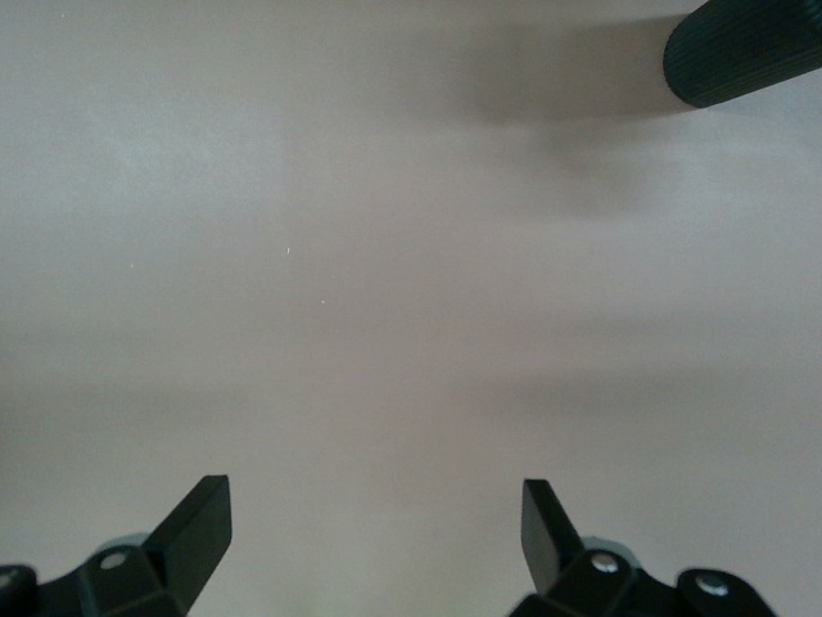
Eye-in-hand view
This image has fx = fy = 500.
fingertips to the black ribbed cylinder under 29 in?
yes

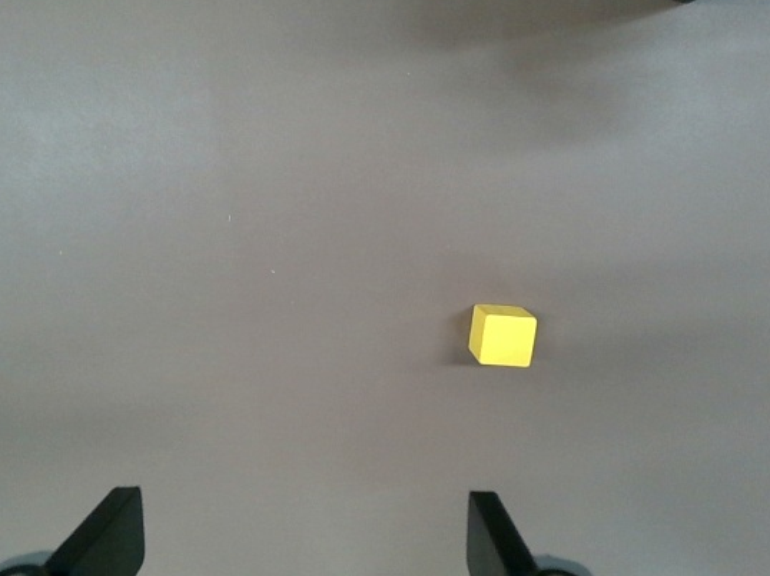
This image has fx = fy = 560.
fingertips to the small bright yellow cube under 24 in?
yes

